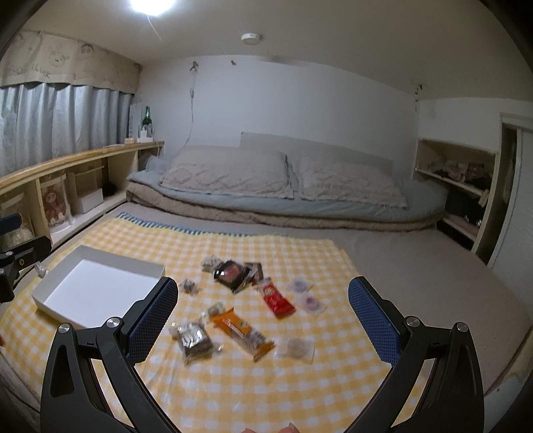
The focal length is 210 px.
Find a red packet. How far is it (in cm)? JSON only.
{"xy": [282, 308], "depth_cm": 44.5}
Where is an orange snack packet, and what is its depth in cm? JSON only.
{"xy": [237, 328], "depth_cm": 36.7}
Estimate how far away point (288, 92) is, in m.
1.159
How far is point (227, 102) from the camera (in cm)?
118.4
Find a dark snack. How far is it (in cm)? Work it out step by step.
Location: (232, 274)
Endpoints: (224, 285), (240, 264)
Span in pixels = √((240 - 224)² + (285 - 264)²) = 26 px
Real span ≈ 7.2 cm
Distance from the camera = focal length × real span / span in pixels = 210 × 7.2 / 26 = 58.2 cm
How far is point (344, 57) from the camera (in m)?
0.917
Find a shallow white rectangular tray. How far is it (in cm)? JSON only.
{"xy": [93, 286], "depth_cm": 39.0}
